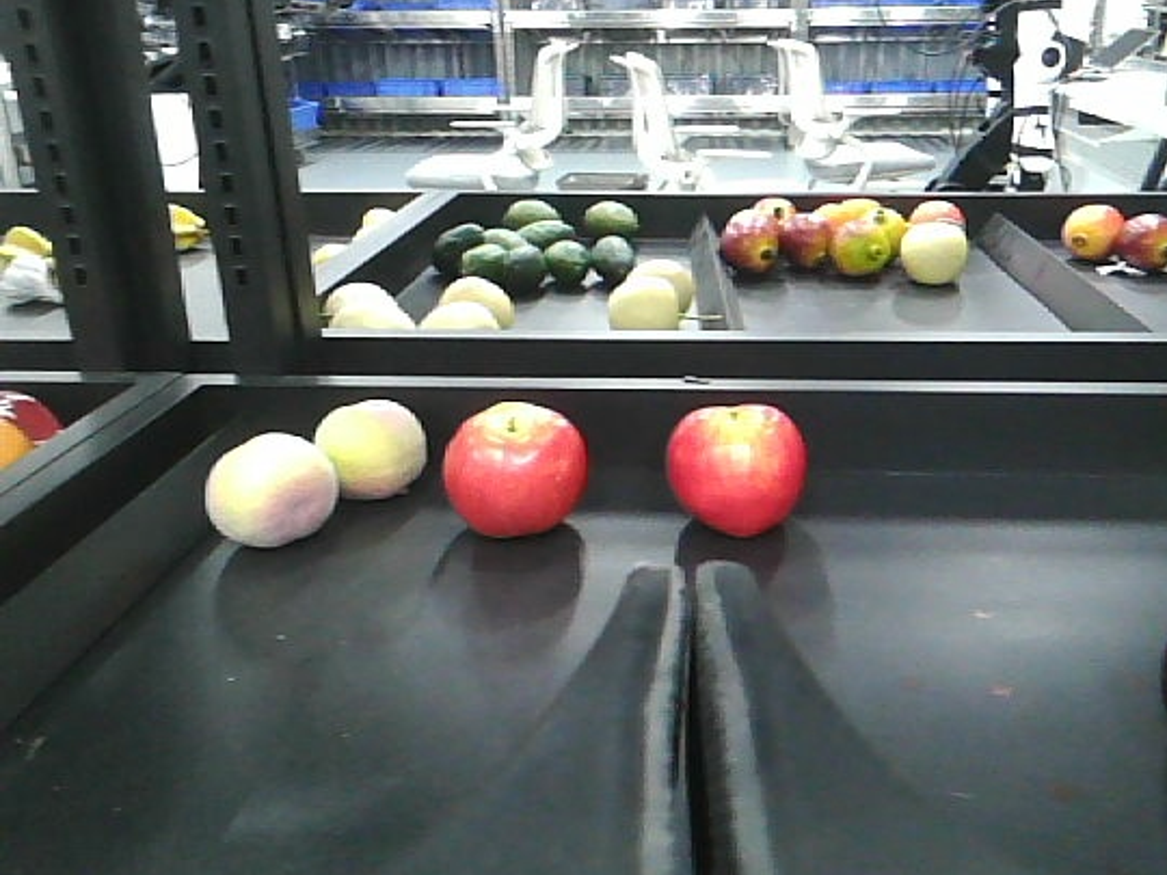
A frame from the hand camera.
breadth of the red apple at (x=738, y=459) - 9 centimetres
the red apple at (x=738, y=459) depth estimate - 72 centimetres
